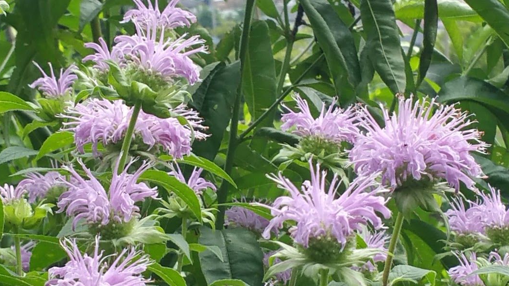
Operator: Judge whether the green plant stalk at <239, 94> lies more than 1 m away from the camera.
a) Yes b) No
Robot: b) No
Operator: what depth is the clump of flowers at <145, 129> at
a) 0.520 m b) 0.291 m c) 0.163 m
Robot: a) 0.520 m
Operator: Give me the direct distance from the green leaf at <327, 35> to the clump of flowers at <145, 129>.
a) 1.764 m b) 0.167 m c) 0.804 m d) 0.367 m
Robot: b) 0.167 m
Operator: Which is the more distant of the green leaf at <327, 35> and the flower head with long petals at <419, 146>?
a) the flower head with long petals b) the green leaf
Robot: b) the green leaf
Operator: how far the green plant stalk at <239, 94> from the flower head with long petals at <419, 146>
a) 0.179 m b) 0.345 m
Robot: a) 0.179 m
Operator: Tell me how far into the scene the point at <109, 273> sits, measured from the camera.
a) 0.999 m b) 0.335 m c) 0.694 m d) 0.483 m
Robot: d) 0.483 m
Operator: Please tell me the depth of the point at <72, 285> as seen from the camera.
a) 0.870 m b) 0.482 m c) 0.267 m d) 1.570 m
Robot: b) 0.482 m
